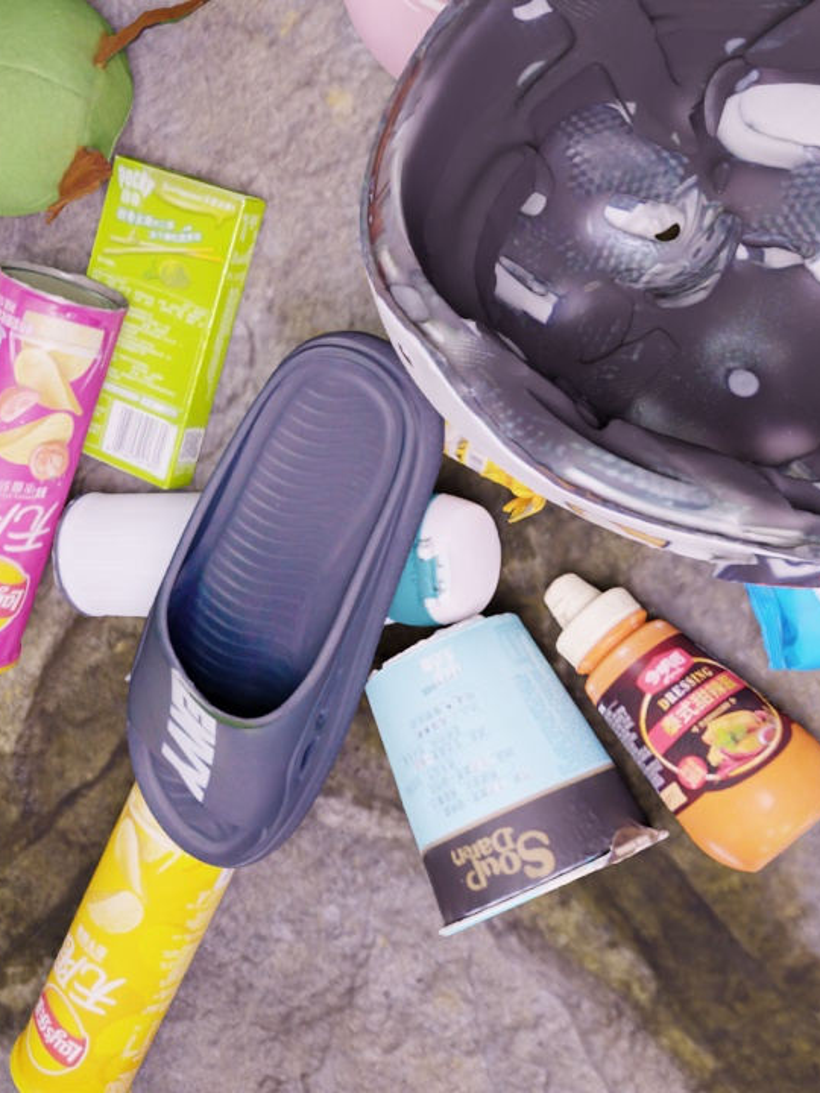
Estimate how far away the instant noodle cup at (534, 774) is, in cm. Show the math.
Edges: (435, 631), (551, 892)
True size parallel to the image plane: about 12.9 cm
Apparent size = sqrt((551 - 435)^2 + (892 - 631)^2) = 286 px
Focal length: about 1390 px
Depth = focal length * true size / apparent size = 1390 * 12.9 / 286 = 62.7 cm
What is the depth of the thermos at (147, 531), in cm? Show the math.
Edges: (53, 556), (501, 559)
True size parallel to the image plane: about 22.2 cm
Apparent size = sqrt((501 - 53)^2 + (559 - 556)^2) = 448 px
Depth = focal length * true size / apparent size = 1390 * 22.2 / 448 = 68.9 cm
